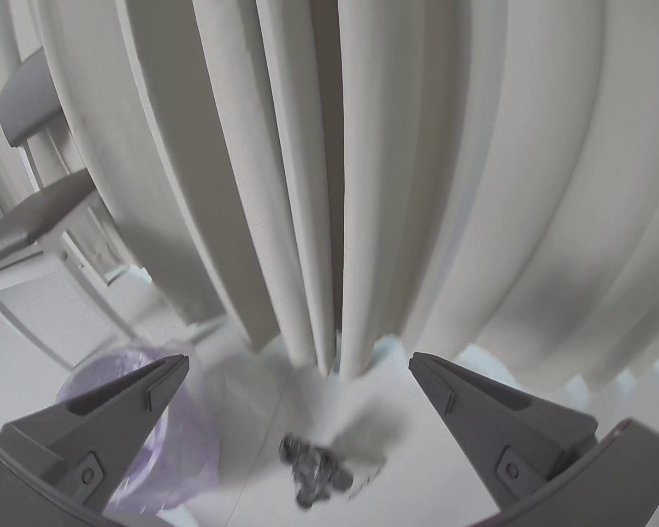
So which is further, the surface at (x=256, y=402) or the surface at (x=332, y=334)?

The surface at (x=256, y=402).

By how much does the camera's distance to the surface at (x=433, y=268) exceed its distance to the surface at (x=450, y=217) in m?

About 0.068 m.

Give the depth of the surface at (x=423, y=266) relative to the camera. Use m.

About 0.369 m.

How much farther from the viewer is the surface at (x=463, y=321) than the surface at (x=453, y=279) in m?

About 0.045 m.

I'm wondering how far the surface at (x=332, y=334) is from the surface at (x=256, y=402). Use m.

About 0.261 m.

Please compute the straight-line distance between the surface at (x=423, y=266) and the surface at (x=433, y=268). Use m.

About 0.027 m.

